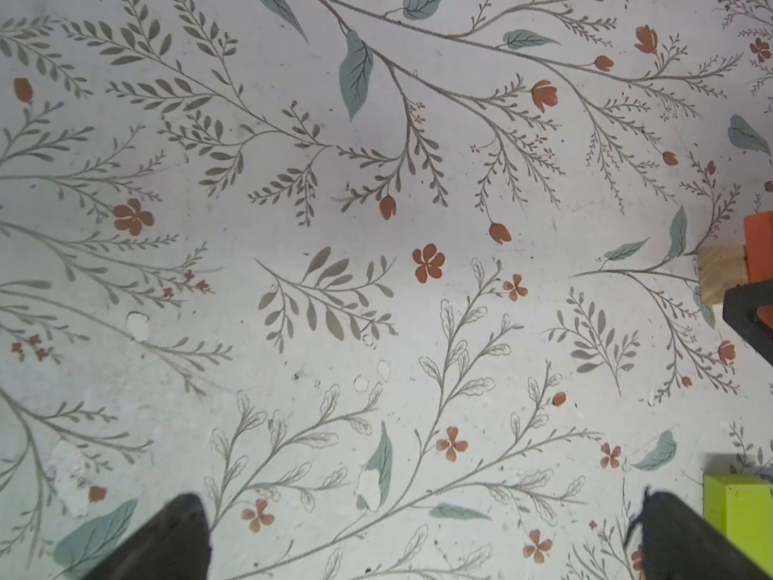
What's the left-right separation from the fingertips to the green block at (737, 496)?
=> right 156 millimeters
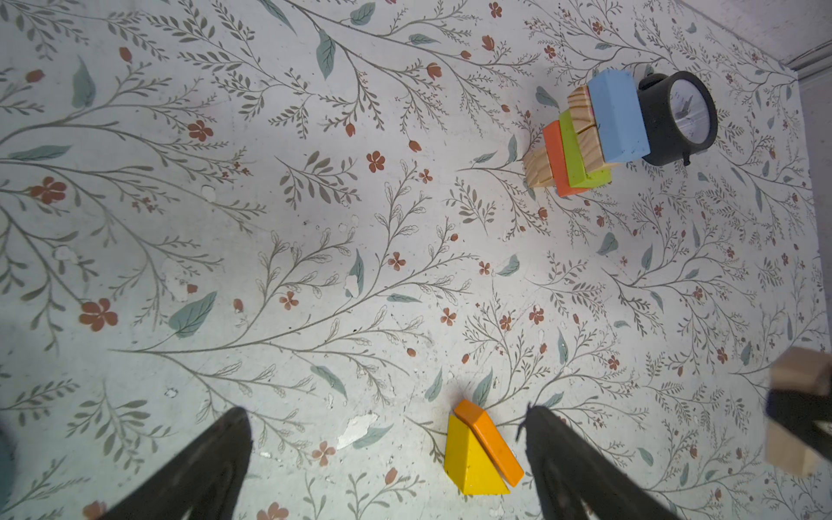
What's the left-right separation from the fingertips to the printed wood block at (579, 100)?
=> right 149 millimeters
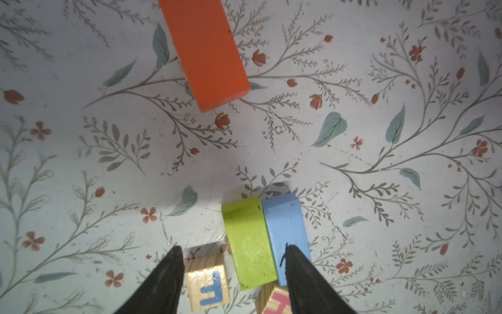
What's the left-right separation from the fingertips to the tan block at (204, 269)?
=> left 23 millimeters
